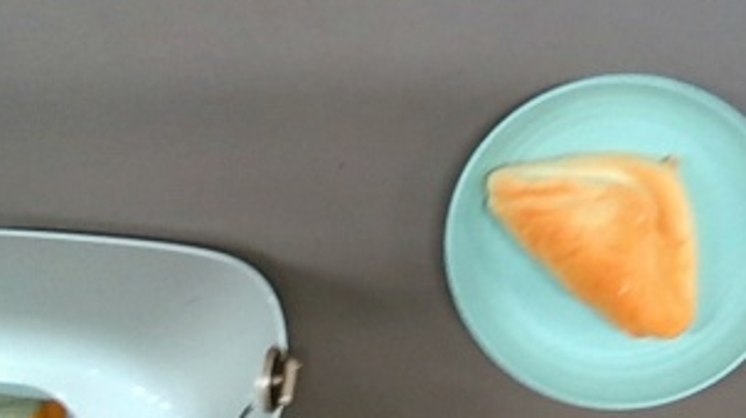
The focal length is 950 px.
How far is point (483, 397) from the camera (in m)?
0.60
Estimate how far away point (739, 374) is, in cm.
58.9
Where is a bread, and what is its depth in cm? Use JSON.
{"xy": [606, 222], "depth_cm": 52.0}
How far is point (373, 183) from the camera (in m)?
0.57
